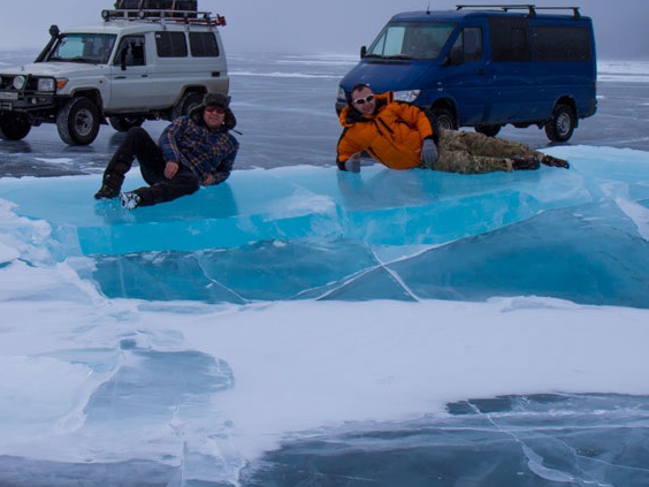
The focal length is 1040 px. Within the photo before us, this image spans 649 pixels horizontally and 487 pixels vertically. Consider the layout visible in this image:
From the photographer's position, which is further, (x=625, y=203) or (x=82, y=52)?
(x=82, y=52)

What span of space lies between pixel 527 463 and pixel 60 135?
482 inches

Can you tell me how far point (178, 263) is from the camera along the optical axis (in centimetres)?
763

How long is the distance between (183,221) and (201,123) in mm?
1371

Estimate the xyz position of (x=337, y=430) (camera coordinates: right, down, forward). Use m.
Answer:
(0.07, 0.95, 5.31)

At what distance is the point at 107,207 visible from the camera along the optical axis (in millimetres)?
8485

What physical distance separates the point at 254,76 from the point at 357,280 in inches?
1327

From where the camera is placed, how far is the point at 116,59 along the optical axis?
16301mm

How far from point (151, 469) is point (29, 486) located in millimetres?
546

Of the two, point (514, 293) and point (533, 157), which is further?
point (533, 157)

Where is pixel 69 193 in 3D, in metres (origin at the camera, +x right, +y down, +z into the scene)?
(-2.25, -0.44, 9.17)

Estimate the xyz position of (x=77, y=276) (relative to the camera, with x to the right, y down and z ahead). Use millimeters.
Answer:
(-1778, 240, 7482)

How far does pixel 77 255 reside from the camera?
7644 millimetres

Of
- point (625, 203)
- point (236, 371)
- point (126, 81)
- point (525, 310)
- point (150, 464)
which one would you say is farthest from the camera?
point (126, 81)

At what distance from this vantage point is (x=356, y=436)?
17.1 feet

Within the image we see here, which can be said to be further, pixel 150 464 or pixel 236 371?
pixel 236 371

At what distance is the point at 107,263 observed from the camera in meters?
7.55

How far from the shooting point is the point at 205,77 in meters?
17.8

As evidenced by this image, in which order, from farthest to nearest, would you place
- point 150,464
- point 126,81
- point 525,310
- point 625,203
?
1. point 126,81
2. point 625,203
3. point 525,310
4. point 150,464

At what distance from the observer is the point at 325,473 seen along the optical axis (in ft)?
15.6

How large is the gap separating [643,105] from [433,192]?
19.3 m

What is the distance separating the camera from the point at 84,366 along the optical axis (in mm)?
5927

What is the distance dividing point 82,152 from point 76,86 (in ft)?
3.44
